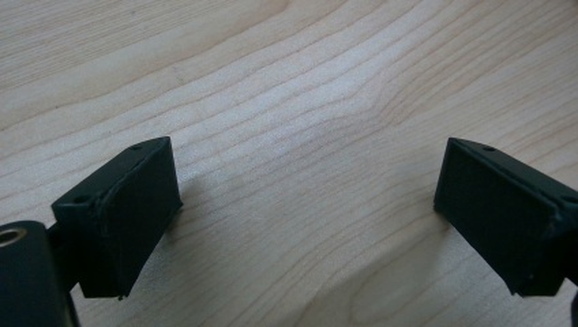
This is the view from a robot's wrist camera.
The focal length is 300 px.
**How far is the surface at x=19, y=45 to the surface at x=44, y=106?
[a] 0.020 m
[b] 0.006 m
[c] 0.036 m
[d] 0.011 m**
c

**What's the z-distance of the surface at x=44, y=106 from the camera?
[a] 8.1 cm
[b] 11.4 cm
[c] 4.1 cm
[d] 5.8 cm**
b

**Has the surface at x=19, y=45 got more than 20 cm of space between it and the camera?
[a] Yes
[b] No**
b

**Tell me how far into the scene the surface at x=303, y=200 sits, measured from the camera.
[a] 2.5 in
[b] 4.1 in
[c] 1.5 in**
b

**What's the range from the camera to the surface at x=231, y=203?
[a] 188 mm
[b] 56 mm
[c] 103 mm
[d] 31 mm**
c

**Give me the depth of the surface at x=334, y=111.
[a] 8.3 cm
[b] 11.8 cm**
b

